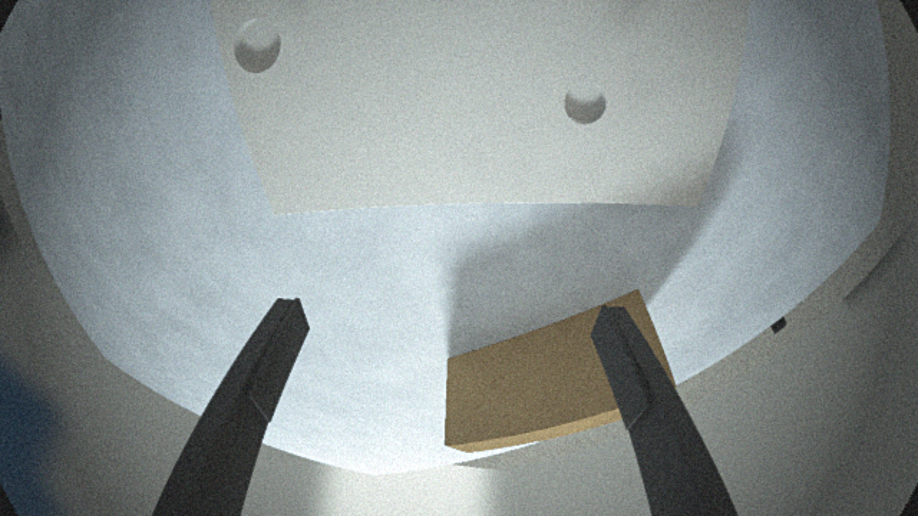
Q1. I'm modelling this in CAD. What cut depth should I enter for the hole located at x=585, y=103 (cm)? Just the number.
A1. 0.5

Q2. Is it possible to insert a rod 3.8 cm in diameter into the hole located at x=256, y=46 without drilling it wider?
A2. No

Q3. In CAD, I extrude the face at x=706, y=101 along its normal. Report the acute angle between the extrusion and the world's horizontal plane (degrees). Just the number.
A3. 90

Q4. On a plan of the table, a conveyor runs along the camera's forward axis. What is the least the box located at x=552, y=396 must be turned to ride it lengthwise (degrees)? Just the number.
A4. 56

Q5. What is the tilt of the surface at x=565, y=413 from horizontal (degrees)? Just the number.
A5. 89

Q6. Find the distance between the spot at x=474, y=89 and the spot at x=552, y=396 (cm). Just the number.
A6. 17.1

